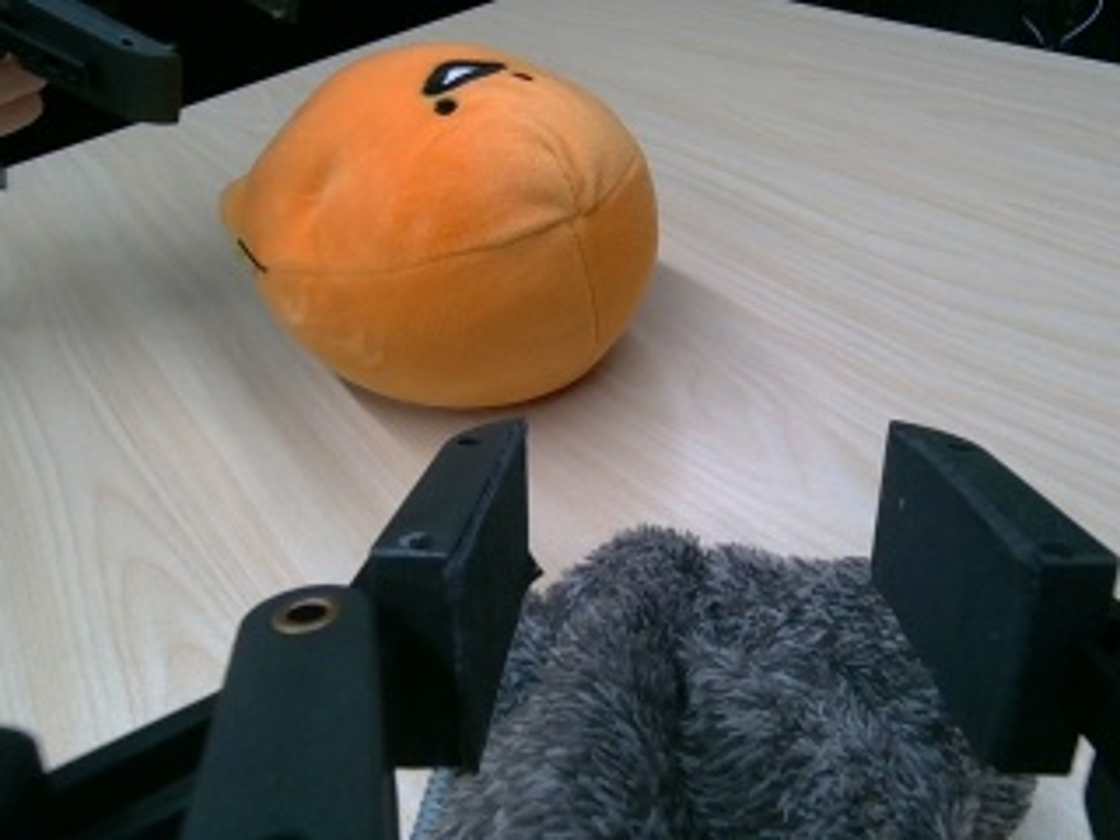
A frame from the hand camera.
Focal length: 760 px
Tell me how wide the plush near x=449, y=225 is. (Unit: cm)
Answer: 11.2 cm wide.
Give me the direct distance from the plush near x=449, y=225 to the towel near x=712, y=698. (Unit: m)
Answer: I get 0.136 m.
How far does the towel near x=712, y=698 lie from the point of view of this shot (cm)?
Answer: It's 13.5 cm away.
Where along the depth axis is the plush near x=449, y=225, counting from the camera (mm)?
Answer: That's 202 mm.
